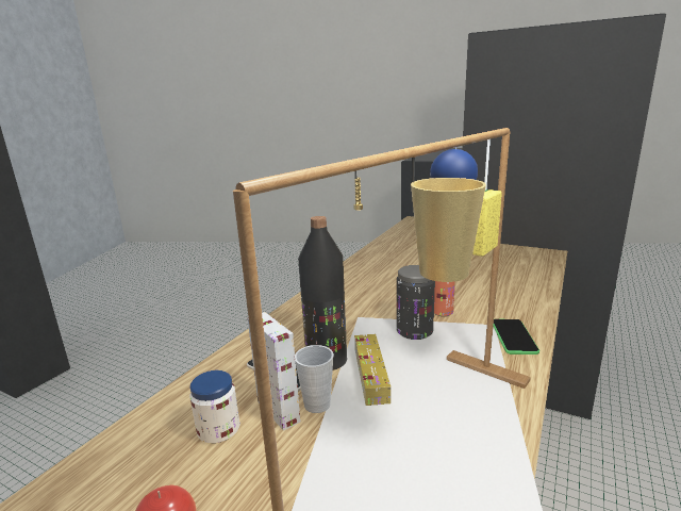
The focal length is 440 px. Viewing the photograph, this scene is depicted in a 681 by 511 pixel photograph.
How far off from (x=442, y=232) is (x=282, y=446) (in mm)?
448

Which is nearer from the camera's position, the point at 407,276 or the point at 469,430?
the point at 469,430

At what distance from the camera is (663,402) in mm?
1730

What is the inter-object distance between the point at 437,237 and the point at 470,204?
0.167 ft

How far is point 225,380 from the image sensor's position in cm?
71.7

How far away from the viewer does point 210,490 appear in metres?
0.635

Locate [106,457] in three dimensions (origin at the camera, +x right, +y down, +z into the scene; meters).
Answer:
(-0.373, 0.322, 0.703)

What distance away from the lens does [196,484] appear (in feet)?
2.116

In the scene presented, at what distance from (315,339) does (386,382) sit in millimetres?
169

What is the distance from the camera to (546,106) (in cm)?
139.9

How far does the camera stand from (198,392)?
69.0 cm

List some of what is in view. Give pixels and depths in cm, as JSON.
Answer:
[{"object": "phone", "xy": [515, 336], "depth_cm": 98.0}, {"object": "cup", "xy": [315, 377], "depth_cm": 74.6}, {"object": "jar", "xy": [214, 406], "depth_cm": 69.3}]

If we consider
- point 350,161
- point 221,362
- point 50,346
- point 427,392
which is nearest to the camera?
point 350,161

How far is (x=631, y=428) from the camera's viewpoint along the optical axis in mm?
1608

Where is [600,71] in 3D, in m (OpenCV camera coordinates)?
(0.770, -0.543, 1.305)

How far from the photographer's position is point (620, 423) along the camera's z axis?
163.5 cm

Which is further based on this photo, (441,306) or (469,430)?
(441,306)

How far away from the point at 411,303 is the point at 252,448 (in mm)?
443
